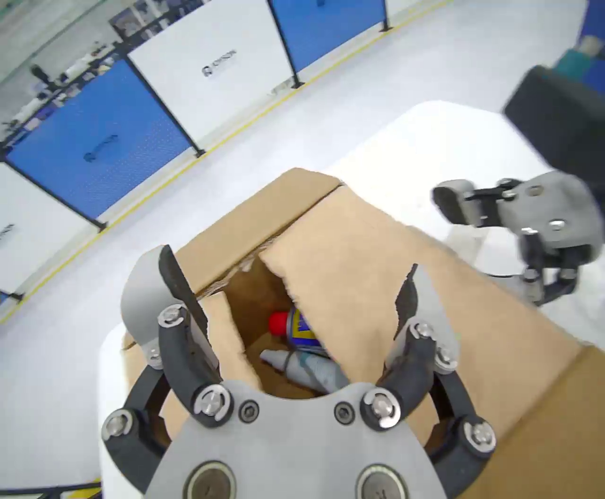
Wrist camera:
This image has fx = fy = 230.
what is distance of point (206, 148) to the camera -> 256.5 centimeters
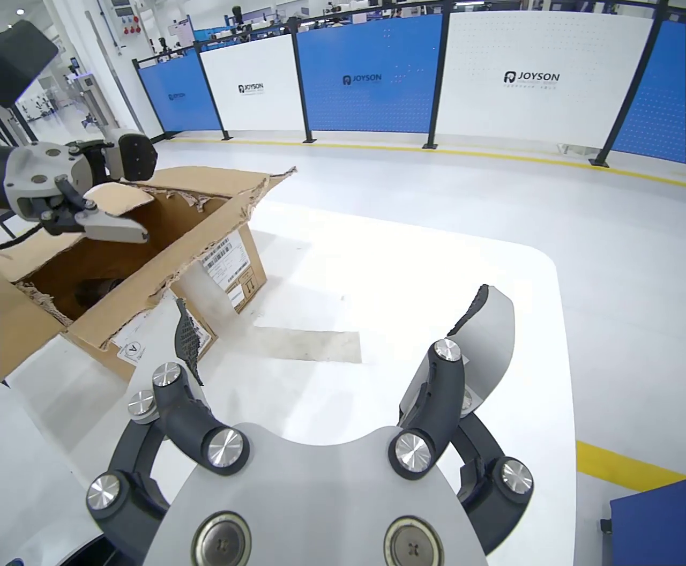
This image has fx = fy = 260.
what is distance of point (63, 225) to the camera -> 21.1 centimeters
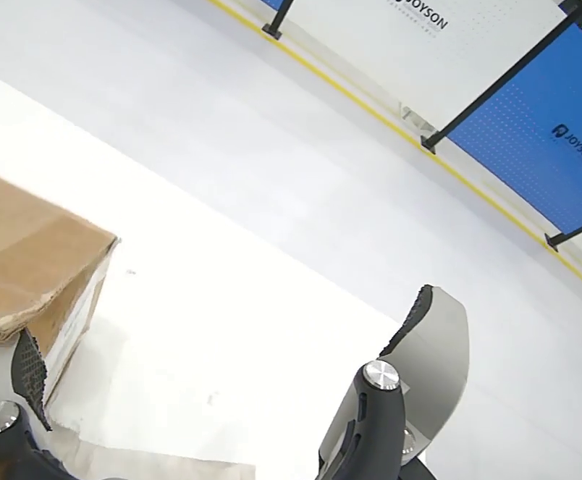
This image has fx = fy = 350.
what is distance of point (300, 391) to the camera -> 38.9 centimeters
